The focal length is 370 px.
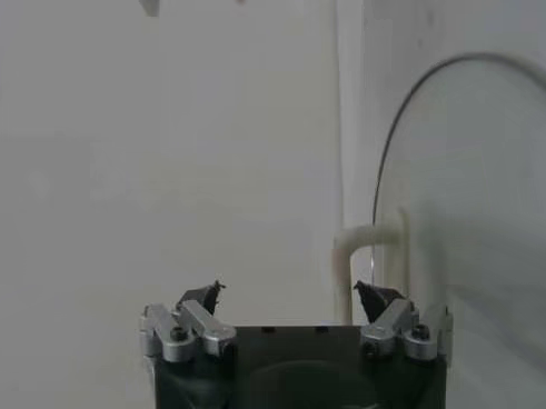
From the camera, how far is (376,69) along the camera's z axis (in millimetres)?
410

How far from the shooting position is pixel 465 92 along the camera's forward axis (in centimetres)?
22.8

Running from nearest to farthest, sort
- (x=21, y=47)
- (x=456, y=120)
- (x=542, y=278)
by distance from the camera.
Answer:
(x=542, y=278) < (x=456, y=120) < (x=21, y=47)

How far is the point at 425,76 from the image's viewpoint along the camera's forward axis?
11.21 inches

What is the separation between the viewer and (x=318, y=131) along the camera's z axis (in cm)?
56.4

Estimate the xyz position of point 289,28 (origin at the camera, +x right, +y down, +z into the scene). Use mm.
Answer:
(25, -267, 559)

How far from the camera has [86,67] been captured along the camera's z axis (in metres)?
0.528

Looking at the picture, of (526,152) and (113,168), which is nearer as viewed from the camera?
(526,152)

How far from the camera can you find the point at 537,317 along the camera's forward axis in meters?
0.170

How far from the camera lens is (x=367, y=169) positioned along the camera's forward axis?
0.447m

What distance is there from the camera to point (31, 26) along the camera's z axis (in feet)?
1.695

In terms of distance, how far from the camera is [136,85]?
0.538m

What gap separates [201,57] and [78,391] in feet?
1.741

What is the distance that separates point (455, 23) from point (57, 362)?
628mm

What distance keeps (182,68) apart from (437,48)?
389mm

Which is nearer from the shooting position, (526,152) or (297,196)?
(526,152)

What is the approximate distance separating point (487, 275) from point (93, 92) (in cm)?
53.9

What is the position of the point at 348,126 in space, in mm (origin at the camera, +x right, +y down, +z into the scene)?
(110, -114, 540)

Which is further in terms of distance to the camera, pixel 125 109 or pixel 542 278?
pixel 125 109

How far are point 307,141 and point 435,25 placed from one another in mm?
304

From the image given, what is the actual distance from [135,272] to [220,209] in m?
0.158

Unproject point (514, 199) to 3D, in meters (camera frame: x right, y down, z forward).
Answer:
(0.120, -0.002, 0.183)

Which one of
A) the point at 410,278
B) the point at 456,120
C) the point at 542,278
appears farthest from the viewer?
the point at 410,278
